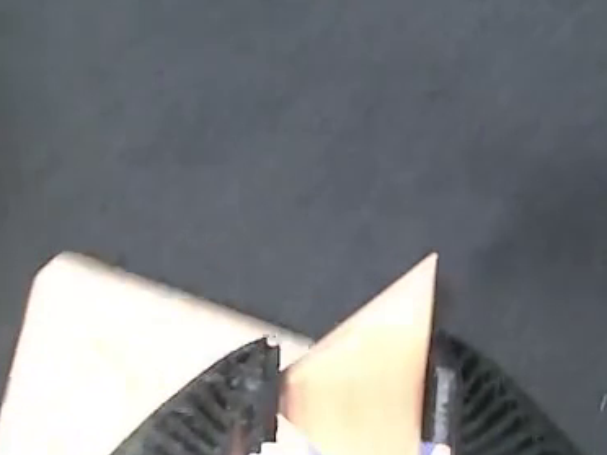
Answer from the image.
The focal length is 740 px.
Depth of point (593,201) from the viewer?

18.1 cm

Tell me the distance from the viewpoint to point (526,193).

18.3 cm

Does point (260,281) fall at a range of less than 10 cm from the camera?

No

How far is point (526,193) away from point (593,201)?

1.7 cm

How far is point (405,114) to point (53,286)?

10.1 cm

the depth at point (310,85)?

18.3 cm

